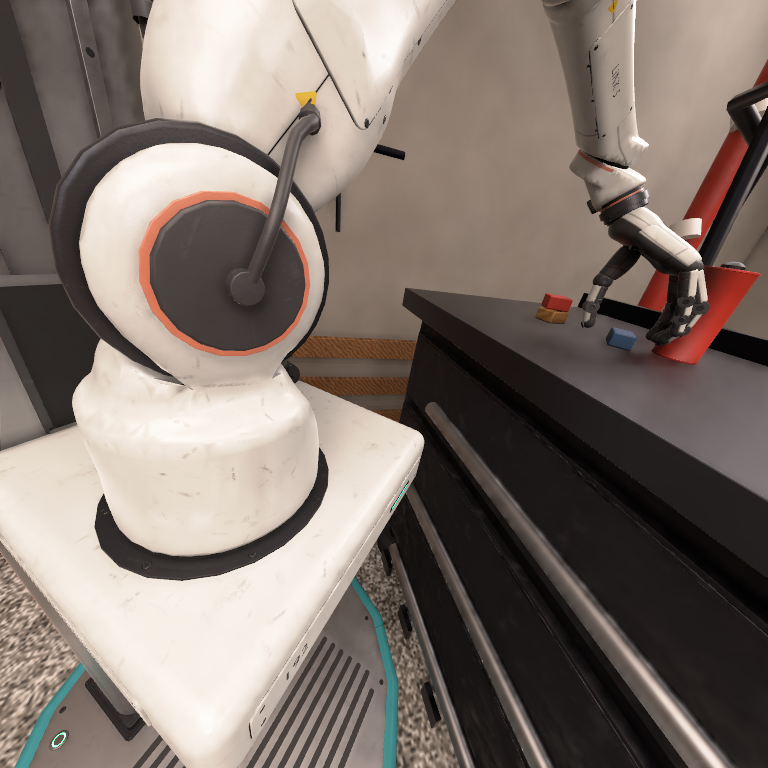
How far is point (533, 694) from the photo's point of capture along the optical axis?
0.443 m

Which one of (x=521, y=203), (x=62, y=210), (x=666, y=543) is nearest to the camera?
(x=62, y=210)

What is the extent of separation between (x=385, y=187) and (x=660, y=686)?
1.422m

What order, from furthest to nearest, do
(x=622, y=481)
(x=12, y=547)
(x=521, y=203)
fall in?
(x=521, y=203) → (x=622, y=481) → (x=12, y=547)

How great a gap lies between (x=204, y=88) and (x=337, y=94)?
61 millimetres

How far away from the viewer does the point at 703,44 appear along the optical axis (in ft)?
4.171

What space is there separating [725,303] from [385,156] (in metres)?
1.136

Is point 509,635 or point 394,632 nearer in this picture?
point 509,635

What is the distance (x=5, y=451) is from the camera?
24.2cm

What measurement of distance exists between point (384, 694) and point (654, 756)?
0.453 m

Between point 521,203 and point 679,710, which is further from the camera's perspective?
point 521,203

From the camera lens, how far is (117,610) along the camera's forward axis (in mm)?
163

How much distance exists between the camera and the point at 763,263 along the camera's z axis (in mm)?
1963

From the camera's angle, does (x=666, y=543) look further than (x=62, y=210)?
Yes

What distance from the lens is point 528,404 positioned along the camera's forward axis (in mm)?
473

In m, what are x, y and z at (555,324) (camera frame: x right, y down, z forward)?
(0.395, -0.137, 0.667)

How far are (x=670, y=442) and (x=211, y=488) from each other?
36.6 cm

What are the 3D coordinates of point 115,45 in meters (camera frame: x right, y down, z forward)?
(-0.213, -0.269, 0.230)

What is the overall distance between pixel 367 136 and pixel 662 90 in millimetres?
2086

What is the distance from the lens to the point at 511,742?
486 mm

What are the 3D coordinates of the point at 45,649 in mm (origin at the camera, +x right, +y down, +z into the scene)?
(-870, 682, 745)

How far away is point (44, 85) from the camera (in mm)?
208

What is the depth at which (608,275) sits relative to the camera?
0.536 metres
